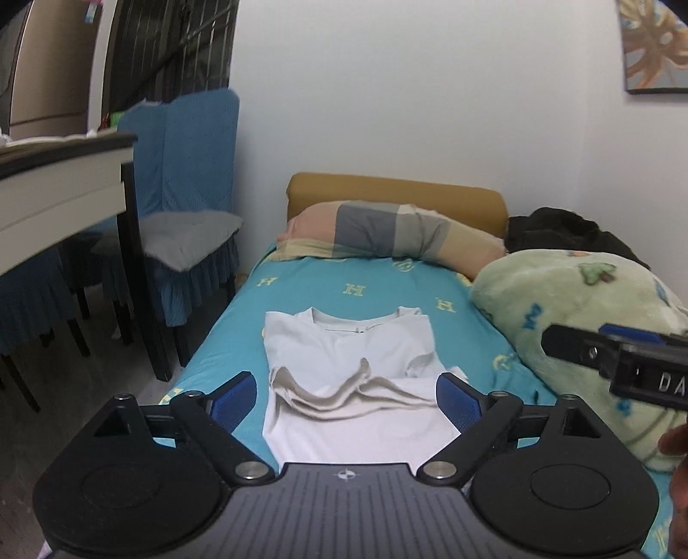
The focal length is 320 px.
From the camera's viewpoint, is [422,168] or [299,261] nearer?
[299,261]

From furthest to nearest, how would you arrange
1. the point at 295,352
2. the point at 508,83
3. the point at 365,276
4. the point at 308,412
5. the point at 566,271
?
1. the point at 508,83
2. the point at 365,276
3. the point at 566,271
4. the point at 295,352
5. the point at 308,412

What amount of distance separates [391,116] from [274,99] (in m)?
0.463

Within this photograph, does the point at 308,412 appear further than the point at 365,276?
No

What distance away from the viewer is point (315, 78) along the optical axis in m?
1.008

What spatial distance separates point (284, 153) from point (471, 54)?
845 mm

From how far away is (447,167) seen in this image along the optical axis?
3.595 ft

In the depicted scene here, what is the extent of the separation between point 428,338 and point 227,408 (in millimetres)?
373

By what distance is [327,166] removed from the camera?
45.56 inches

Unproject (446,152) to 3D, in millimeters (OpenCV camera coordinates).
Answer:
(369, -547, 1074)

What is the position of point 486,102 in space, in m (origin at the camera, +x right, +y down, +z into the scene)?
(0.522, -0.739, 0.959)

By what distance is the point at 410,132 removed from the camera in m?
1.060

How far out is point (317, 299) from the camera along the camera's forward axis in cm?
57.4

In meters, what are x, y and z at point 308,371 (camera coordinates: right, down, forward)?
(-0.048, 0.088, 0.374)

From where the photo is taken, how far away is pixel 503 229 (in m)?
1.051

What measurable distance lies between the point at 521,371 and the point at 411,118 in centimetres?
97.6

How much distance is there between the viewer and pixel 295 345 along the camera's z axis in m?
0.416

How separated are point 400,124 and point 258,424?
111.0 cm

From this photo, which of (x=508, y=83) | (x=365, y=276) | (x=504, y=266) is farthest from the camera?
(x=508, y=83)

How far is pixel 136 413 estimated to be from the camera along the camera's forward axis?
2.94 inches

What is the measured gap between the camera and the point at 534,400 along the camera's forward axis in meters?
0.411

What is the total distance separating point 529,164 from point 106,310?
1.809 metres

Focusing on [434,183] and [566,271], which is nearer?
[566,271]
